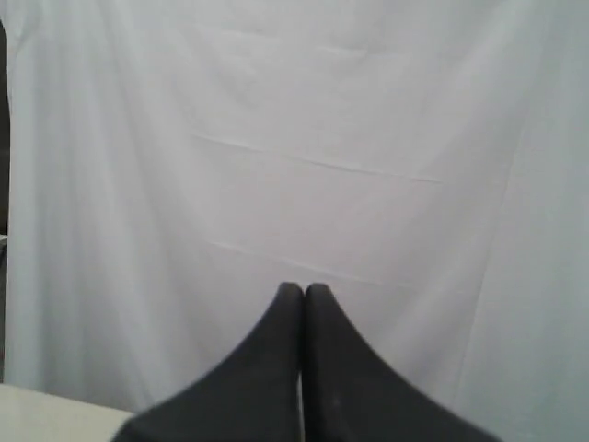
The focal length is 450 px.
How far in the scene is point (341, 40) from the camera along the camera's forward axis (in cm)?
81.4

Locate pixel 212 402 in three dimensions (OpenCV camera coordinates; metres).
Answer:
(-0.011, 0.028, 0.064)

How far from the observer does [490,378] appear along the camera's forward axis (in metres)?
0.893

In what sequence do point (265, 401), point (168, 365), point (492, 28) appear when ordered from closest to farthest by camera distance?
1. point (265, 401)
2. point (492, 28)
3. point (168, 365)

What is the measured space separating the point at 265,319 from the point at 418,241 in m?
0.805

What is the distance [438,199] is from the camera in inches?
32.89

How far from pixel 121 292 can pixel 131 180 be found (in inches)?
10.12

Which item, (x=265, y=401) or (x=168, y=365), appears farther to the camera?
(x=168, y=365)

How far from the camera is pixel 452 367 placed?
0.910 meters

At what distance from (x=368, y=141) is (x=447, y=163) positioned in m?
0.147

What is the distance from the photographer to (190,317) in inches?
39.15

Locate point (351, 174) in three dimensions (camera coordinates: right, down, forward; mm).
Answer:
(109, -54, 854)

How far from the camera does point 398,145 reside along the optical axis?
83.1cm

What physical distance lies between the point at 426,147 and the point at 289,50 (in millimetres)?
306

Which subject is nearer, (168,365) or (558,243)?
(558,243)

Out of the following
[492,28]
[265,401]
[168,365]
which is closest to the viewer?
[265,401]

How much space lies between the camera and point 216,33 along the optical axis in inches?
33.24

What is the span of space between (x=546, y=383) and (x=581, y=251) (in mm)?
268

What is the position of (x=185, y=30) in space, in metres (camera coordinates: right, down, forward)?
(-0.201, -0.321, 0.851)

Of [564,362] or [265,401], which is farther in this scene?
[564,362]

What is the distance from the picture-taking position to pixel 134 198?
940 millimetres

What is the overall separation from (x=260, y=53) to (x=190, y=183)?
28.7 centimetres

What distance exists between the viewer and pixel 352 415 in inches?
2.42
